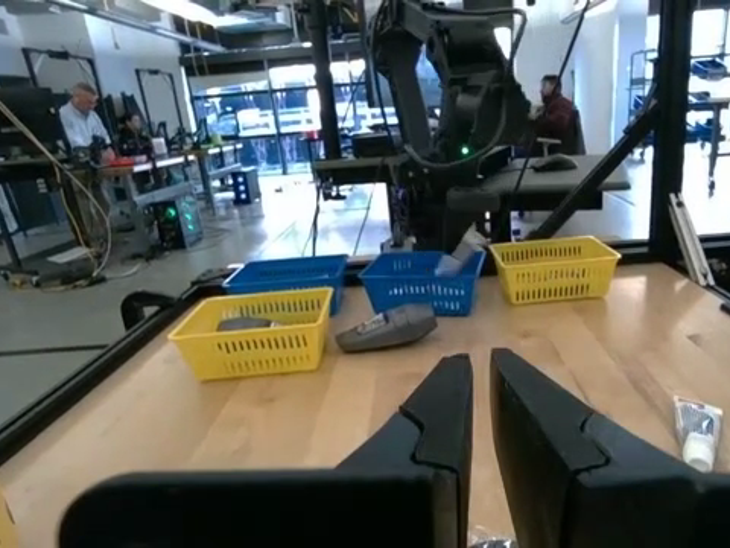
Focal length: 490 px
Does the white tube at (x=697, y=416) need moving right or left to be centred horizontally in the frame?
left
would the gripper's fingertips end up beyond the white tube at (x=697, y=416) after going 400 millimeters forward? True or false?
true
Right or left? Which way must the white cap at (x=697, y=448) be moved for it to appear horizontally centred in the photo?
left
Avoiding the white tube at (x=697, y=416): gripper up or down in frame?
up
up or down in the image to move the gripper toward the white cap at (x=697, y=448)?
down
